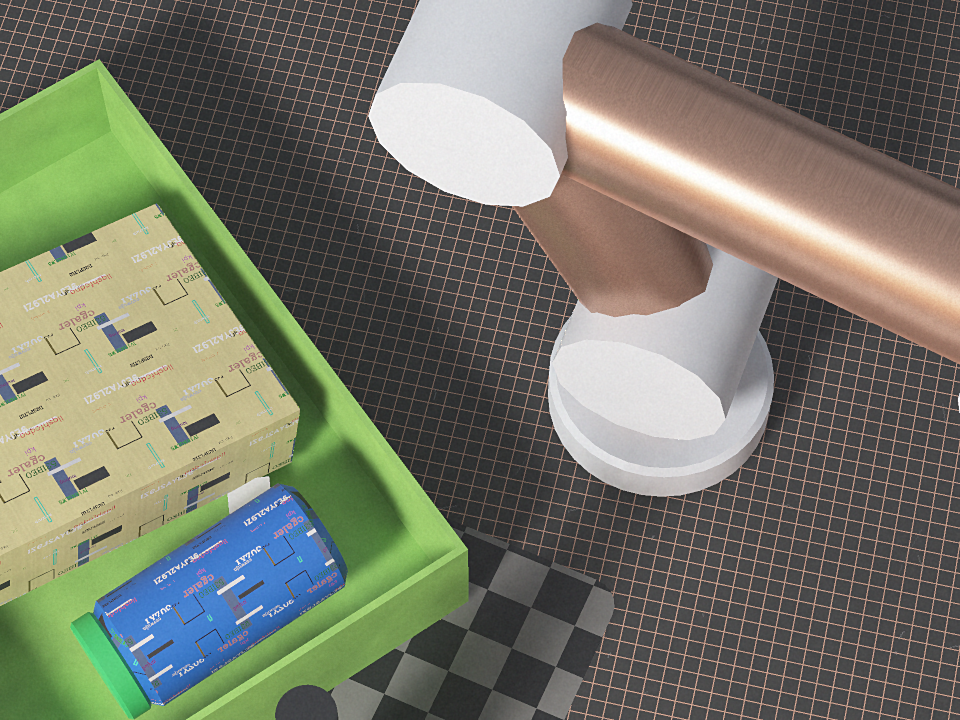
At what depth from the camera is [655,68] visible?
1322 millimetres

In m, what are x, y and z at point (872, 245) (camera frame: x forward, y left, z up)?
(1.297, -0.191, 0.056)

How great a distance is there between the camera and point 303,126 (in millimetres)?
1710

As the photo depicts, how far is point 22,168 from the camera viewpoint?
1.68 m

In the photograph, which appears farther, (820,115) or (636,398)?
(820,115)

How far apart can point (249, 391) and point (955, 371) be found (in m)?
0.43

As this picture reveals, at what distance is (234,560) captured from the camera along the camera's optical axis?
148.4cm

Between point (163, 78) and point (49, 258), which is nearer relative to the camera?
point (49, 258)

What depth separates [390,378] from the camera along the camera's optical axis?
1626mm

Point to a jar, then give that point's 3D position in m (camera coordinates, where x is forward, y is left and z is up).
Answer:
(211,600), at (1.477, 0.149, -0.133)

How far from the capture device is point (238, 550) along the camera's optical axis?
1487mm

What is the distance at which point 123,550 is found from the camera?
1569 millimetres

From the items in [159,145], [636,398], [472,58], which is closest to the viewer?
[472,58]

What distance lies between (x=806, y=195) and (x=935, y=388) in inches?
13.97

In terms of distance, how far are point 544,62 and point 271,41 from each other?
0.47 metres

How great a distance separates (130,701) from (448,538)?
198mm

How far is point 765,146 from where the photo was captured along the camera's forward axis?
1.31 metres

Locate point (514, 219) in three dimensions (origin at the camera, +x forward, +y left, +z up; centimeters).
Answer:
(167.8, -2.2, 8.8)
